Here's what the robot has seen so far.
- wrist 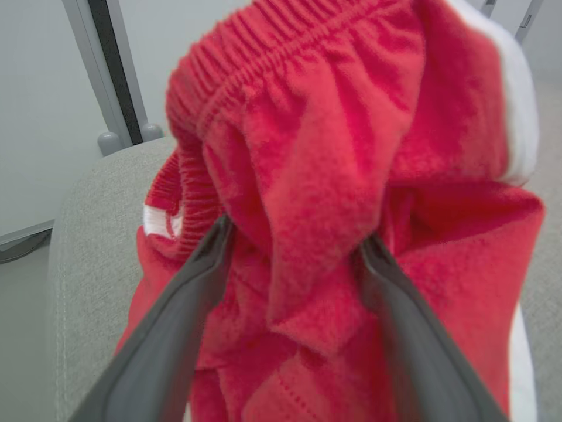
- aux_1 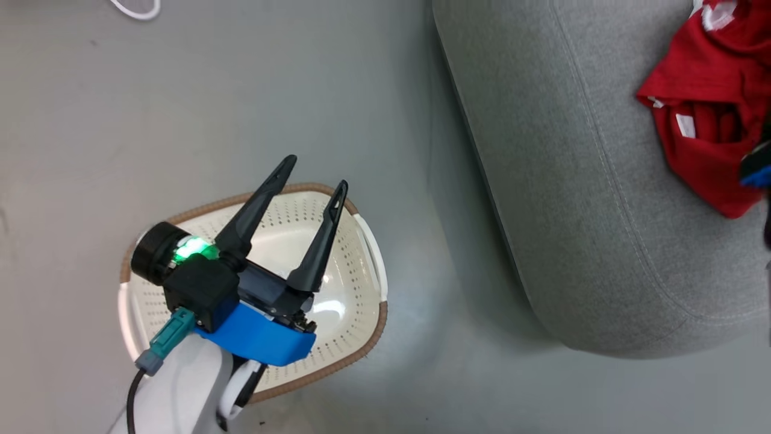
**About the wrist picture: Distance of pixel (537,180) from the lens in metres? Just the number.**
0.28

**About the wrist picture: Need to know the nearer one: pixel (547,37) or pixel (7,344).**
pixel (7,344)

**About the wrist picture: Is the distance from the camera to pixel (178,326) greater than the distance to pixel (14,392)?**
Nope

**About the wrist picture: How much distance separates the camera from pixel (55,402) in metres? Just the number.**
0.16

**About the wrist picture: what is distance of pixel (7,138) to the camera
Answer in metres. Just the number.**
0.48

